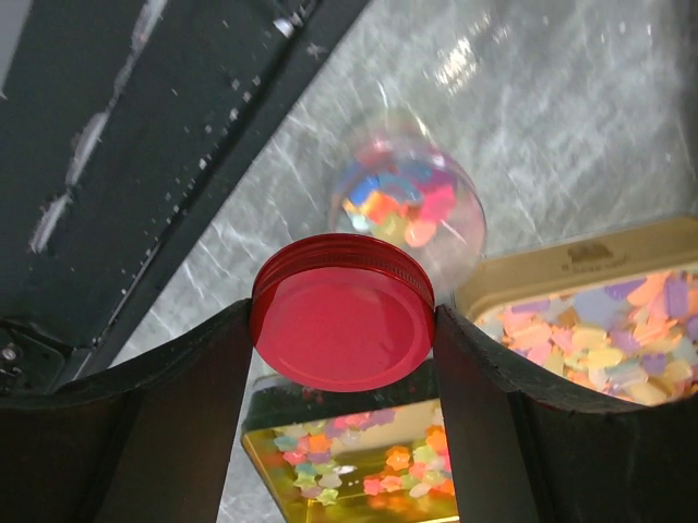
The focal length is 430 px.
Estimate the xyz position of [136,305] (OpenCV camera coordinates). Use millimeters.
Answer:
(-169, 35, 326)

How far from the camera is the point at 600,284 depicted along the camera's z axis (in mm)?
253

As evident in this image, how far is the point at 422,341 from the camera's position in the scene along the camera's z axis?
0.145 meters

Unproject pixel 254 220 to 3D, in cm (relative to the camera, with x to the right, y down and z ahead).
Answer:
(-7.0, -2.6, 29.2)

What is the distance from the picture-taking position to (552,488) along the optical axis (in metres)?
0.060

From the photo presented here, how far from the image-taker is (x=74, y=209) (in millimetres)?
284

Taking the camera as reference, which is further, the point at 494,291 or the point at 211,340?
the point at 494,291

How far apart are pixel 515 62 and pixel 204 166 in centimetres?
19.9

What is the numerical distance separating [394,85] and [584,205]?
151 mm

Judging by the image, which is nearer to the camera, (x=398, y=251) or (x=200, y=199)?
(x=398, y=251)

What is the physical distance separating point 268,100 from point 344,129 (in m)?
0.048

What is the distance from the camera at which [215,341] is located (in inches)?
4.26

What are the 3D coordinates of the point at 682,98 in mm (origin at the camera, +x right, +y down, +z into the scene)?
(196, -97, 257)

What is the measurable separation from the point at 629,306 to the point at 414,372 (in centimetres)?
16.7

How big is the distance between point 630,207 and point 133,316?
14.59 inches

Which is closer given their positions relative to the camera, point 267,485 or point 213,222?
point 213,222

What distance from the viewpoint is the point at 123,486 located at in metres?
0.066

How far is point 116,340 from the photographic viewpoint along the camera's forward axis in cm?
34.2

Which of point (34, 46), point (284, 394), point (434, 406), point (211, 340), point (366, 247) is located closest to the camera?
point (211, 340)

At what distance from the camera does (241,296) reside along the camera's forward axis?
1.050 ft

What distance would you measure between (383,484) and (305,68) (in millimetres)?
370

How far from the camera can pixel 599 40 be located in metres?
0.242

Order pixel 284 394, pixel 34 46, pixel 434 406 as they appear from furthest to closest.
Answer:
pixel 434 406
pixel 284 394
pixel 34 46
